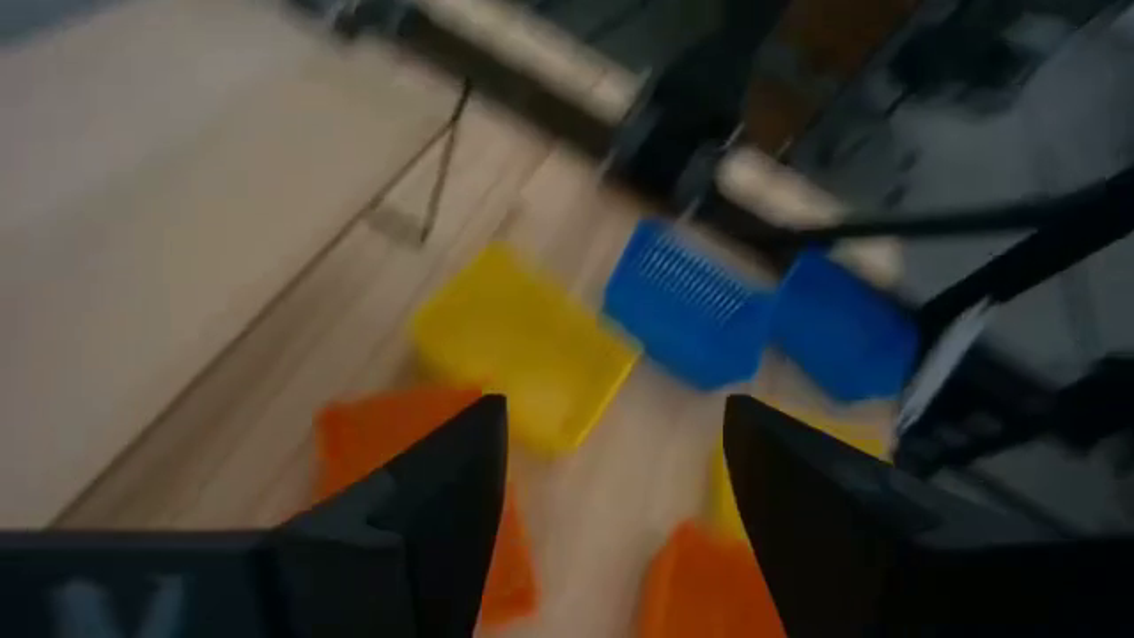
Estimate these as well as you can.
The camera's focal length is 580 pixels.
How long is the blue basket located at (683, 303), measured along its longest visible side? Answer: 6.4 in
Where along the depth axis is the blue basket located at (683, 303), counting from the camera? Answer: 23.3 in
